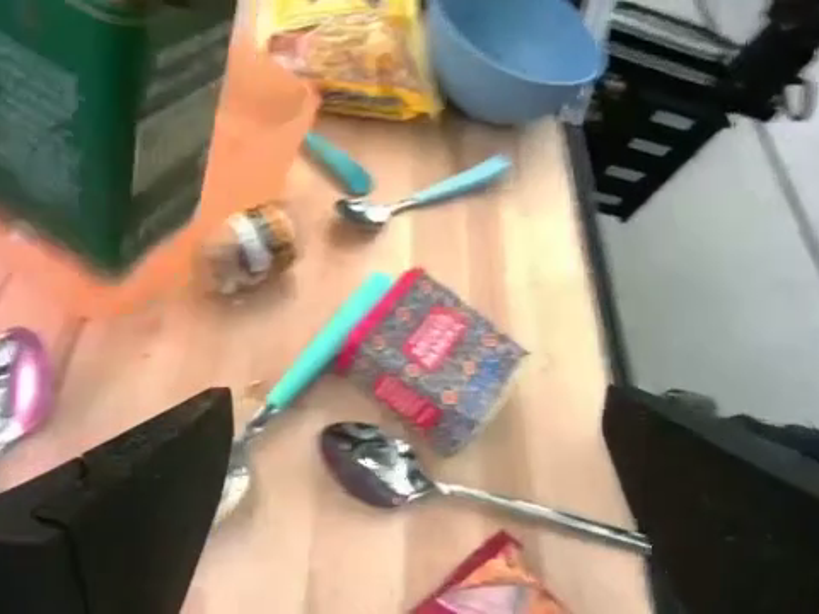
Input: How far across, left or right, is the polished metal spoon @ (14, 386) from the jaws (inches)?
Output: left 6.7 in
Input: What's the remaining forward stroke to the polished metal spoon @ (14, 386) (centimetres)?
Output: 12.3 cm
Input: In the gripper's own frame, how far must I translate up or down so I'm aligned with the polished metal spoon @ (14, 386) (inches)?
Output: down 2.4 in
